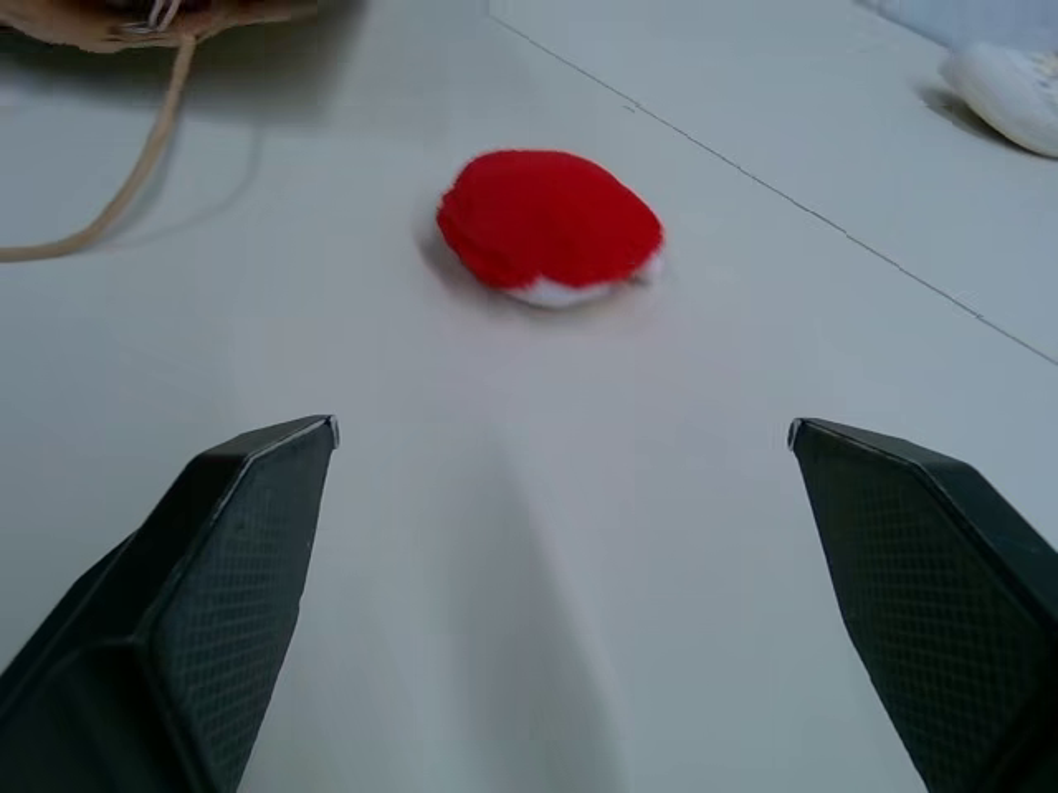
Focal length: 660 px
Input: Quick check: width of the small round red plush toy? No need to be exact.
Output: 8 centimetres
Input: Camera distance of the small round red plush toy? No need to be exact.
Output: 21 centimetres
